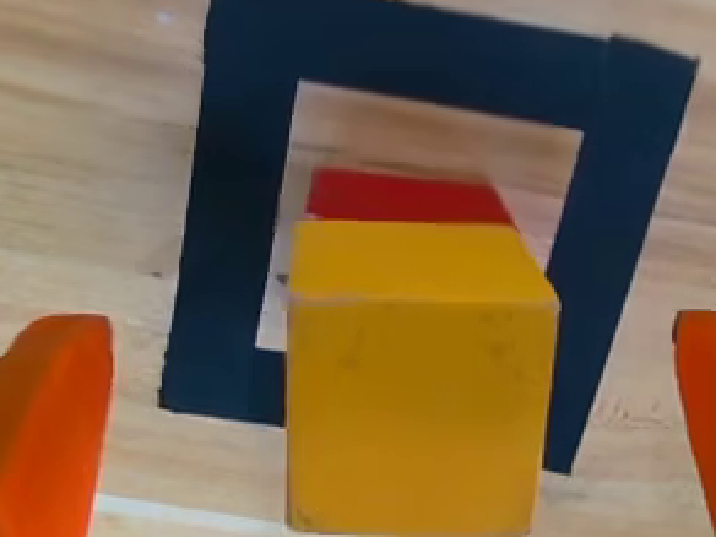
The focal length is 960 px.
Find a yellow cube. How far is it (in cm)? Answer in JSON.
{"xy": [420, 322], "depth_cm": 13.8}
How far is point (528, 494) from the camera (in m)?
0.147
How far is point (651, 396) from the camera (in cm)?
22.9
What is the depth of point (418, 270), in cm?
14.7
